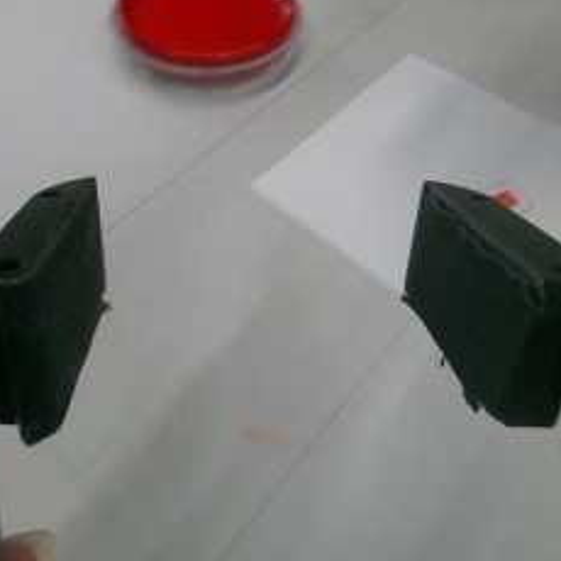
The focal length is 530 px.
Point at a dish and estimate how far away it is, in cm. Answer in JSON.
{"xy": [210, 20], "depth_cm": 22.1}
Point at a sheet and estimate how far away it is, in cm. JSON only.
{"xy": [401, 157], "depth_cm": 19.7}
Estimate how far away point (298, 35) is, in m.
0.236
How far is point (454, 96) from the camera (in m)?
0.215
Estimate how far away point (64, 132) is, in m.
0.202
